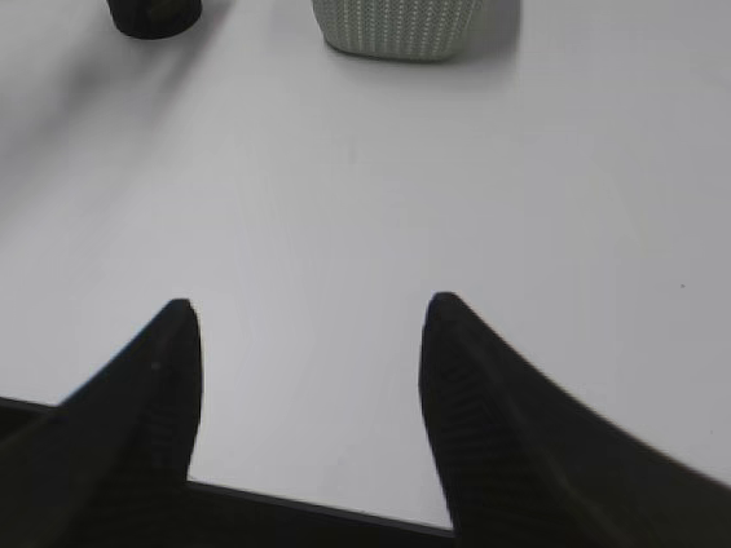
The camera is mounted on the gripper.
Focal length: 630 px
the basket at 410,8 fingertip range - 391 millimeters
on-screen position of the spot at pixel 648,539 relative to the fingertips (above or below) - below
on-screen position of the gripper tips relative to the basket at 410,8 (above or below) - below
